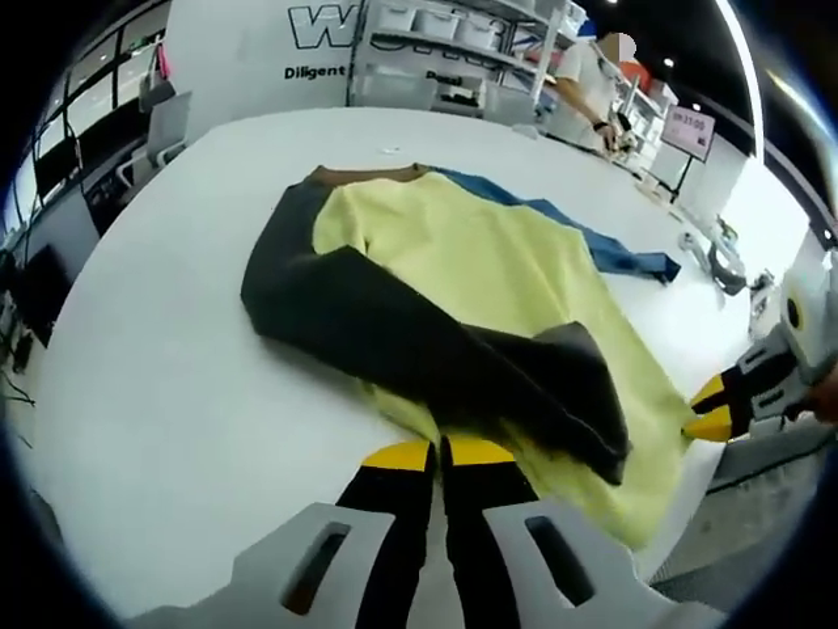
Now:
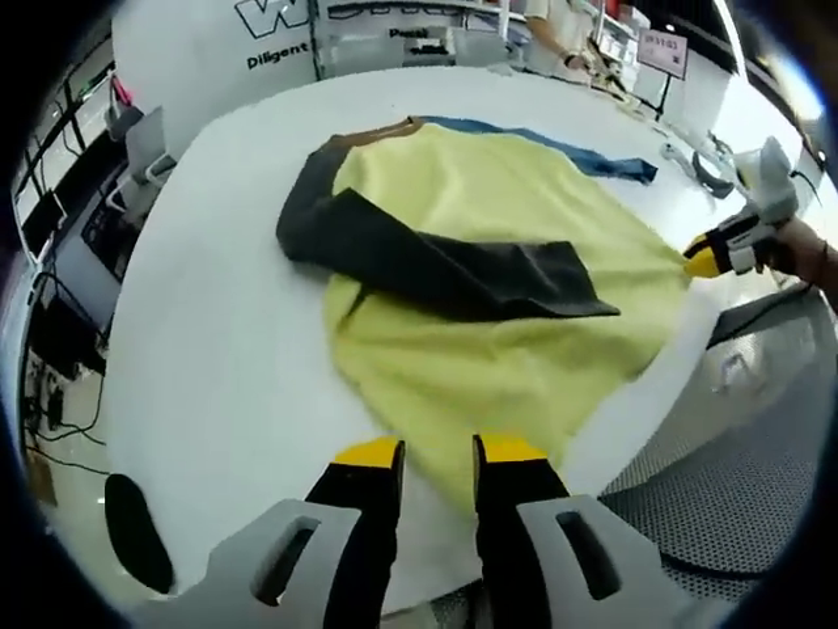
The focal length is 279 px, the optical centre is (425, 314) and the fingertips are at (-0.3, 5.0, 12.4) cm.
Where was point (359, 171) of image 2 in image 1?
[340, 215]
